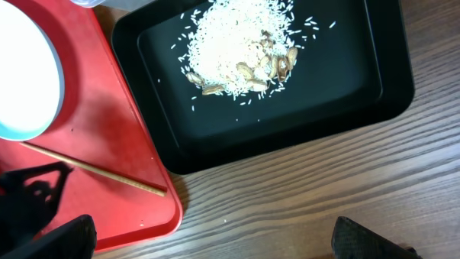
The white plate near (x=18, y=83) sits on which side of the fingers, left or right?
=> left
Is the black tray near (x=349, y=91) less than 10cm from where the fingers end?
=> no
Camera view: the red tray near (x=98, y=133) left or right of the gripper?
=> left
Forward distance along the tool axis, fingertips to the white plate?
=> 27.1cm
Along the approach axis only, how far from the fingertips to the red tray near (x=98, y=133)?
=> 24.4cm
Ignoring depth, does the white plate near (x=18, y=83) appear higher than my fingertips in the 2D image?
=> yes
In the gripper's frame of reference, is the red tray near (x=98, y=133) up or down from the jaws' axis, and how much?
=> 6.8cm down
